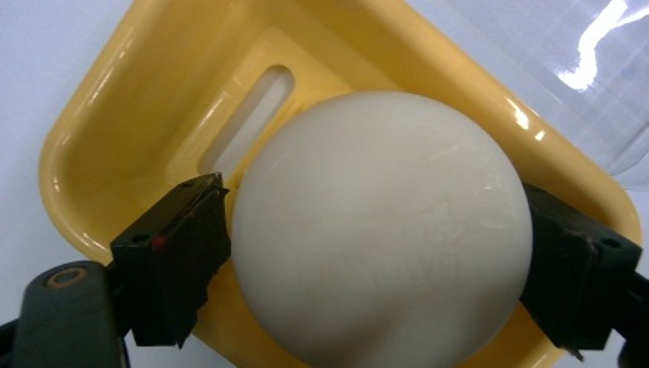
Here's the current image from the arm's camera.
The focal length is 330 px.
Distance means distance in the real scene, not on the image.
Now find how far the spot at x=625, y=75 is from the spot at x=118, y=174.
16.2 cm
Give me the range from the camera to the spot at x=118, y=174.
10.0 cm
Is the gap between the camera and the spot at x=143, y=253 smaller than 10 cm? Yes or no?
yes
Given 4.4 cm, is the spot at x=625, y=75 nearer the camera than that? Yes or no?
no
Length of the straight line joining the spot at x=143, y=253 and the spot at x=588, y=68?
13.6 cm
